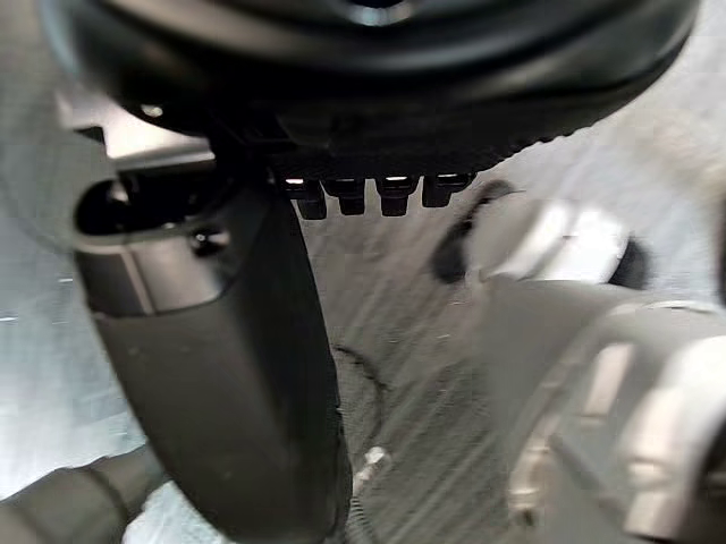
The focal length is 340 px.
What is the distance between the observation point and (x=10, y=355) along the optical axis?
0.994m

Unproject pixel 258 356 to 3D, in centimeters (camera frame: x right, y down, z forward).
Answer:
(-1.8, 1.3, 5.6)

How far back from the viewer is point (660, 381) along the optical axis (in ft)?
0.351

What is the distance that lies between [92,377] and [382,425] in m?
0.791

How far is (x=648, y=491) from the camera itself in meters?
0.094

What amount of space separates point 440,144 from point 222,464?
0.233ft

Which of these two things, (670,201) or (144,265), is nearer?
(144,265)

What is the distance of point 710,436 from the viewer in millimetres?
92

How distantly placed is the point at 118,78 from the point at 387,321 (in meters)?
0.634

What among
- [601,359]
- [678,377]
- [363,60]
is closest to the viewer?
[363,60]

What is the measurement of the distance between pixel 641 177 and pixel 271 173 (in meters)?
0.639

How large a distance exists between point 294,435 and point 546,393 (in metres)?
0.126

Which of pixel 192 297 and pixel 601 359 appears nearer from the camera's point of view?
pixel 192 297

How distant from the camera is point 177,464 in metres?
0.060

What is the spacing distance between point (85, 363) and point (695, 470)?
118.7 cm

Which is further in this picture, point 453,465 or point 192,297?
point 453,465

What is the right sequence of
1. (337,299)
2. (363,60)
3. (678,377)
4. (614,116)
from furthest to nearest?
1. (337,299)
2. (614,116)
3. (678,377)
4. (363,60)

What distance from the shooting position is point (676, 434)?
9.6 cm

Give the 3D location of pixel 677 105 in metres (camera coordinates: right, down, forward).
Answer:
(0.452, -0.252, 0.490)

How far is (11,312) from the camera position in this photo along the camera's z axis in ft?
3.141

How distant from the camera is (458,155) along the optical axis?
0.073 meters

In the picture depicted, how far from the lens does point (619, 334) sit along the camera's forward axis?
0.428ft

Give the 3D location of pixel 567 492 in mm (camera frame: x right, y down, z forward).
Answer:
(73, 79, 125)
